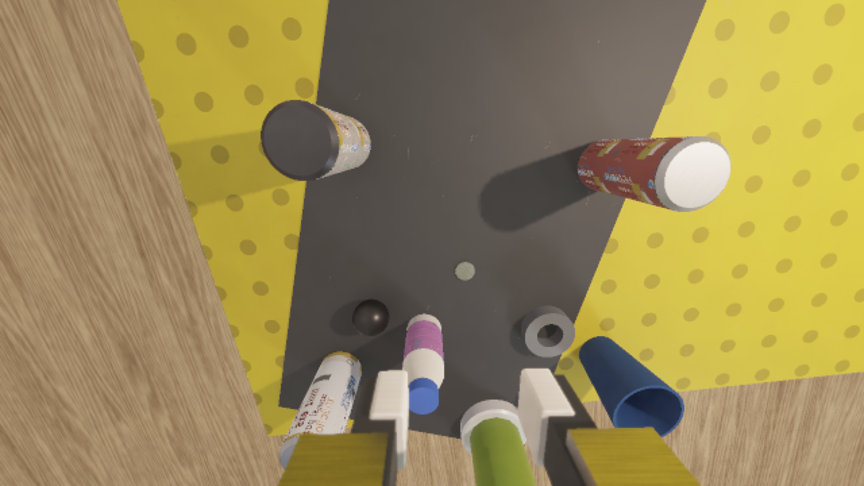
the can at (326, 401) side-to-side offset from the fingertips (cm; count right as positive) = -11.6
required lateral move for the bottle at (424, 363) = left
offset from gripper axis to the surface at (558, 7) (cm; count right and up as positive) = (+11.7, +21.7)
the can at (658, 170) left-right relation to gripper = right
finger alignment to the can at (312, 141) (cm; count right and up as positive) = (-8.8, +8.9)
TCP approach distance the roll of tape at (554, 340) (cm) = 26.0
forward fingertip travel left to the cup at (627, 380) (cm) = 18.5
